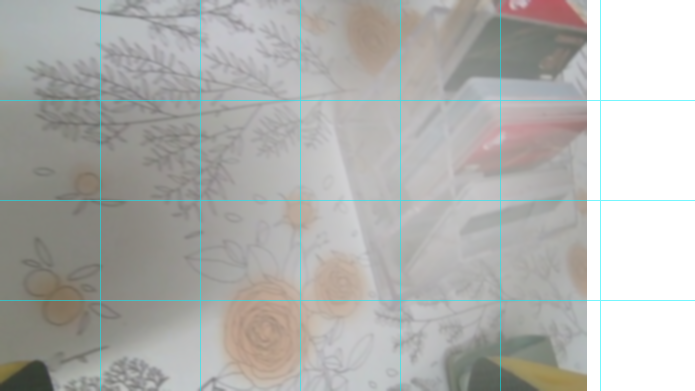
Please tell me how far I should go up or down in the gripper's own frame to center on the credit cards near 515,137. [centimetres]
2.5 centimetres up
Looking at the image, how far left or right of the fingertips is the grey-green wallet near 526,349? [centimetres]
14.2 centimetres right
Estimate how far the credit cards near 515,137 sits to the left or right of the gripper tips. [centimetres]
10.7 centimetres right
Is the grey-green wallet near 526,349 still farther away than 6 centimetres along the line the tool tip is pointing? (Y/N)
Y
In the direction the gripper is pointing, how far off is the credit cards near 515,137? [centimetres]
10.7 centimetres
